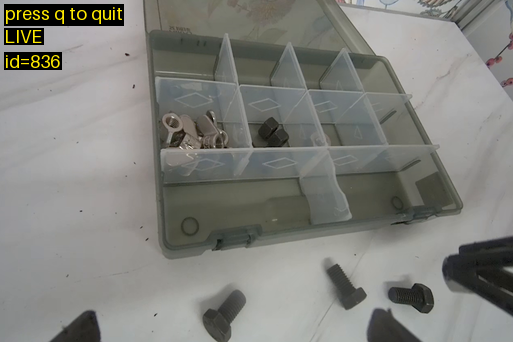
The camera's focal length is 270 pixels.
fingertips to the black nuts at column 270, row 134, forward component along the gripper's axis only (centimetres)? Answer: 21.5
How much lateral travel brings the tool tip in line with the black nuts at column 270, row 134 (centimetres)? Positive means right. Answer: 4.1
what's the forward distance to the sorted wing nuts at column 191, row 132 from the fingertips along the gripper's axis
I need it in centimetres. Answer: 17.6
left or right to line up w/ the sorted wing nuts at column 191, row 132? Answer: left
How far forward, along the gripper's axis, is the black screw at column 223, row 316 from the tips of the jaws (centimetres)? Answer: 7.3
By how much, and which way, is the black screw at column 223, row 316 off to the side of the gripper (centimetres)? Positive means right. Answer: -0.7
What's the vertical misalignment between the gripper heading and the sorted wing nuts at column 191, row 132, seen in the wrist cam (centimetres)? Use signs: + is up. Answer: 0.4
